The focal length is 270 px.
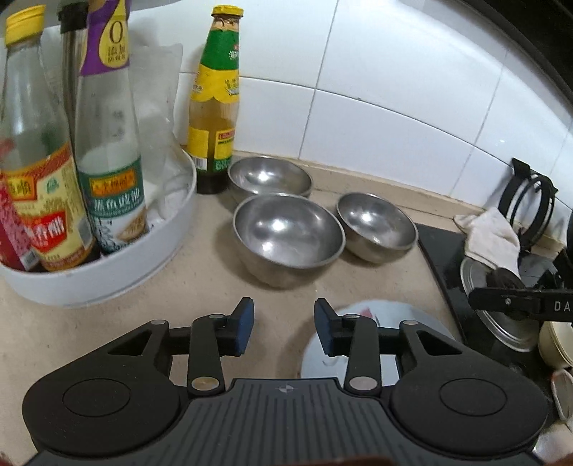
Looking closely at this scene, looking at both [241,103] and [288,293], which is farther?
[241,103]

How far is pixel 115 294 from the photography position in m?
0.212

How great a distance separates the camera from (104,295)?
19.8 centimetres

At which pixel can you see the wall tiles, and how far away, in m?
(394, 72), 0.331 m

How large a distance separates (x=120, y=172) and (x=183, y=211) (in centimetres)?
8.5

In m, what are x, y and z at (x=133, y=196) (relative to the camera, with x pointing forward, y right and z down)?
(0.202, -0.143, -0.038)

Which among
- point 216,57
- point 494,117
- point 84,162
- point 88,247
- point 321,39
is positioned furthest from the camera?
point 494,117

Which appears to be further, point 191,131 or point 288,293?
point 191,131

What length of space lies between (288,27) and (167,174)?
26.8cm

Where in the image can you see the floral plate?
[423, 319]

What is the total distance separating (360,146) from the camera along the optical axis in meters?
0.418

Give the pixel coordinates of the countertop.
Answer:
[118, 330]

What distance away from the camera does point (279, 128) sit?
39.7 centimetres

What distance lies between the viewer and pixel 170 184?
0.959ft

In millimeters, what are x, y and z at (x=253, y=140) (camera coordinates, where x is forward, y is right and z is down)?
(408, -67, -162)

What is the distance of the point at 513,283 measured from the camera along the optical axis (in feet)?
1.065

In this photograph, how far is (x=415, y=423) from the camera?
0.040 meters

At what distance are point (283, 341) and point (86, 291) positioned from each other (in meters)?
0.190

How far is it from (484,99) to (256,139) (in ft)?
1.407

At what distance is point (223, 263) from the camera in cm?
28.5
